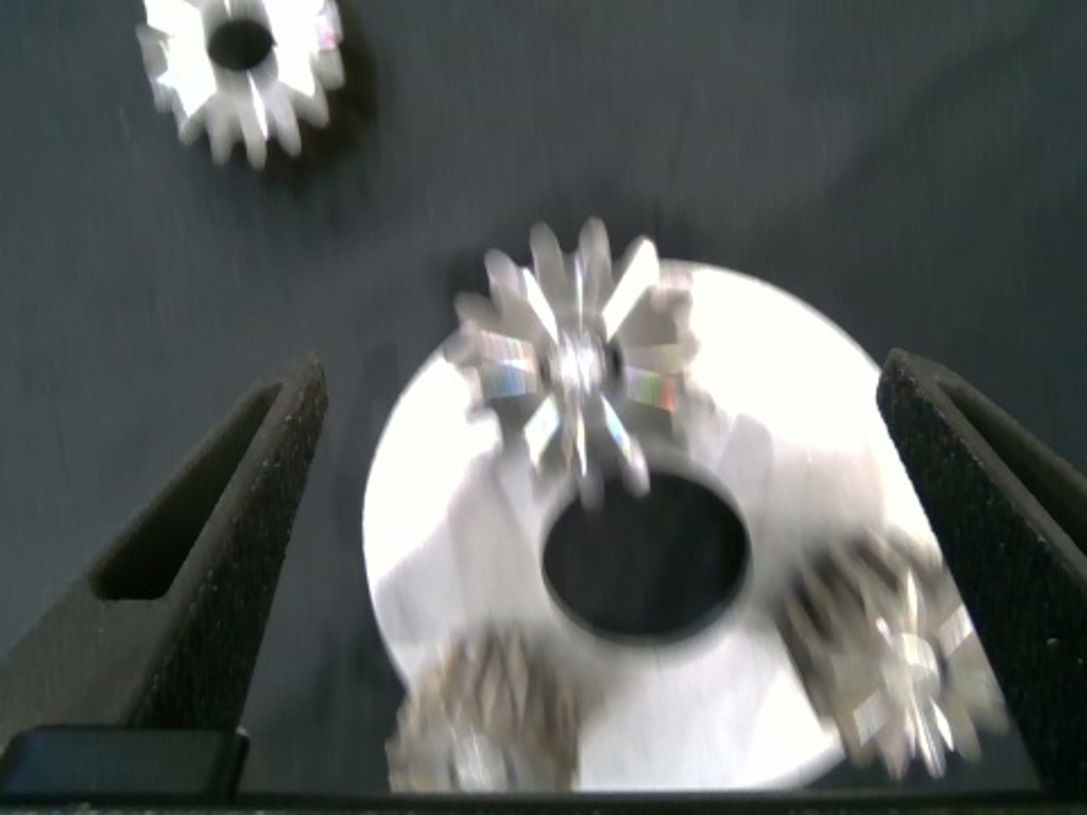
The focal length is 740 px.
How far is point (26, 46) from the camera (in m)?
0.177
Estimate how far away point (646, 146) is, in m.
0.169
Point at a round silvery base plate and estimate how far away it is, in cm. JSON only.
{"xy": [698, 721], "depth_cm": 18.2}
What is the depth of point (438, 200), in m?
0.175
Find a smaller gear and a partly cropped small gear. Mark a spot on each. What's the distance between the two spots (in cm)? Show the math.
Smaller gear: at (891, 657), depth: about 15.0 cm
Partly cropped small gear: at (488, 736), depth: about 15.9 cm
Offset across the image: about 8.5 cm
Depth offset = 15.9 - 15.0 = 0.9 cm
Distance = sqrt(offset across the image^2 + depth offset^2) = sqrt(8.5^2 + 0.9^2) = 8.5 cm
